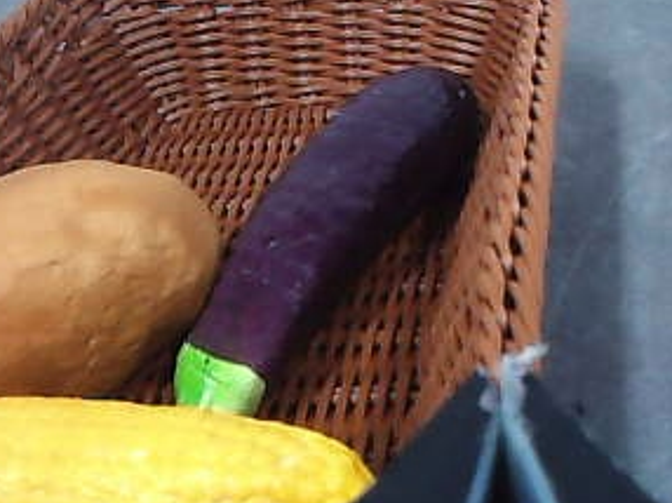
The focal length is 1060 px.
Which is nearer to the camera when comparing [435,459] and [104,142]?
[435,459]

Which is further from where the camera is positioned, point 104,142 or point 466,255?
point 104,142

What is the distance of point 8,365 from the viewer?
0.27 m

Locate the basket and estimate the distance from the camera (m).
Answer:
(529, 161), 0.271 m

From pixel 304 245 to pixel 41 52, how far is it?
14.8cm

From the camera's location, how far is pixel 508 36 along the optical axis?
365mm

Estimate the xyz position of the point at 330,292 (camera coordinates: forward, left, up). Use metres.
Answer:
(0.296, 0.001, -0.011)

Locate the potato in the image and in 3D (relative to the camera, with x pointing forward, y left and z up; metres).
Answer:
(24, 278), at (0.266, 0.072, -0.006)

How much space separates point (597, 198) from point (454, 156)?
0.06 m

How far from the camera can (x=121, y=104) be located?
41.5 cm

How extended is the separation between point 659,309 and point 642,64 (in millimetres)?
160

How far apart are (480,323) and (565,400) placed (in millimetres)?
79

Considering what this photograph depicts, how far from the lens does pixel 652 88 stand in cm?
42.1

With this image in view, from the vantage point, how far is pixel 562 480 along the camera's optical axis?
0.10 meters

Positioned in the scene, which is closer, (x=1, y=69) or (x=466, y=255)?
(x=466, y=255)

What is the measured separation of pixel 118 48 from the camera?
0.42 m

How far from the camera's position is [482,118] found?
36.5 cm

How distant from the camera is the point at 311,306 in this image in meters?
0.29

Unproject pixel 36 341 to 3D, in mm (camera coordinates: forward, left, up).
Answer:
(268, 69, -21)
